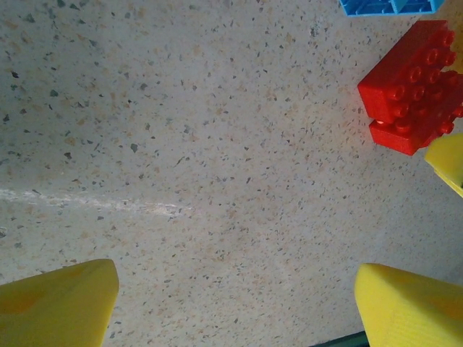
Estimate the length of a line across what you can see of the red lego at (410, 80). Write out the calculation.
Real size ≈ 8.5 cm
Edge pixels: (410, 29), (410, 155)
Size in pixels = 155 - 29 = 126 px
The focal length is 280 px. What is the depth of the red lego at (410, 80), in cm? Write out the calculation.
Depth = focal length · real size / size in pixels = 280 · 8.5 / 126 = 18.9 cm
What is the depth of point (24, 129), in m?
0.11
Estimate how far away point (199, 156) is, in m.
0.15
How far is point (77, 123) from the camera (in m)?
0.12
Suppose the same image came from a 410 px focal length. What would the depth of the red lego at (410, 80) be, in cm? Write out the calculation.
Depth = focal length · real size / size in pixels = 410 · 8.5 / 126 = 27.7 cm
